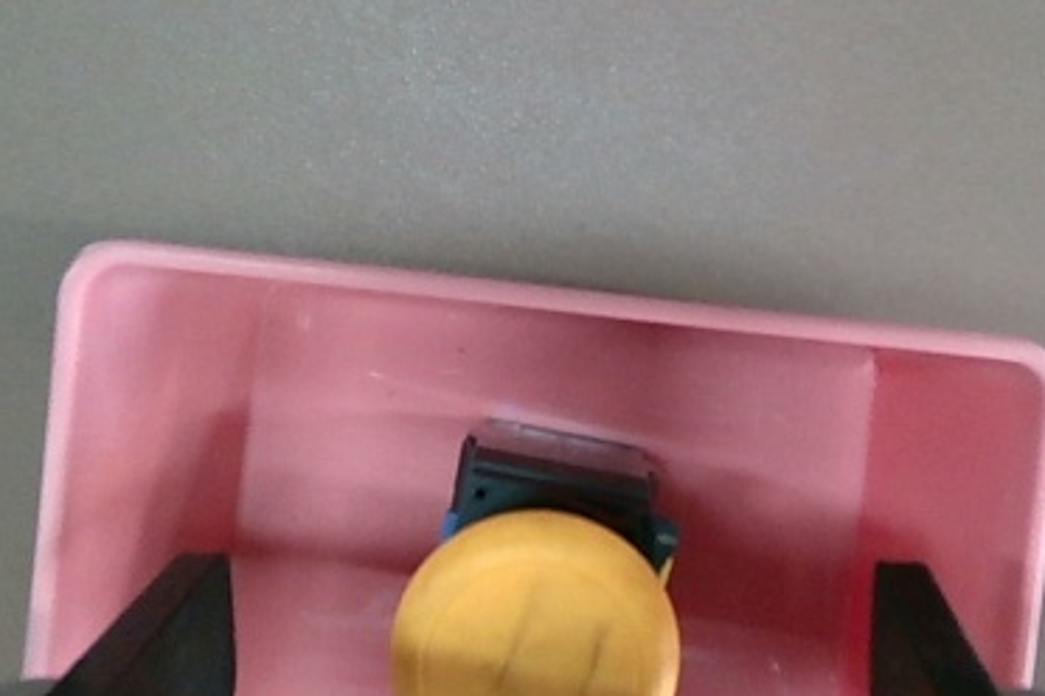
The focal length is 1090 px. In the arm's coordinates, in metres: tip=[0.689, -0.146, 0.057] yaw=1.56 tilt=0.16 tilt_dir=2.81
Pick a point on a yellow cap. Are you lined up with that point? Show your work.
Yellow cap: pixel (535, 652)
Going straight down, the gripper lands at: (562, 587)
Offset right in the picture ~ -0.003 m
Offset up in the picture ~ -0.002 m
Picture right, in the arm's axes = (cos(yaw), sin(yaw)) = (cos(1.56), sin(1.56)) = (0.011, 1.000)
Picture up, in the arm's axes = (-sin(yaw), cos(yaw)) = (-1.000, 0.011)
Move = offset right * picture right + offset up * picture up = -0.003 * (0.011, 1.000) + (-0.002) * (-1.000, 0.011) = (0.002, -0.003) m
Target = tip + move = (0.689, -0.146) + (0.002, -0.003) = (0.691, -0.149) m
Distance to move = sqrt(0.002**2 + (-0.003)**2) = 0.004 m
Lined up (within 0.02 m)? 0.004 < 0.02, so yes
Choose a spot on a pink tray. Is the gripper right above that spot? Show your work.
Pink tray: pixel (262, 411)
Going straight down, the gripper lands at: (562, 587)
Offset right in the picture ~ -0.060 m
Offset up in the picture ~ 0.017 m
Picture right, in the arm's axes = (cos(yaw), sin(yaw)) = (cos(1.56), sin(1.56)) = (0.011, 1.000)
Picture up, in the arm's axes = (-sin(yaw), cos(yaw)) = (-1.000, 0.011)
Move = offset right * picture right + offset up * picture up = -0.060 * (0.011, 1.000) + 0.017 * (-1.000, 0.011) = (-0.018, -0.060) m
Target = tip + move = (0.689, -0.146) + (-0.018, -0.060) = (0.671, -0.206) m
Distance to move = sqrt((-0.018)**2 + (-0.060)**2) = 0.063 m
Lined up (within 0.02 m)? 0.063 >= 0.02, so no
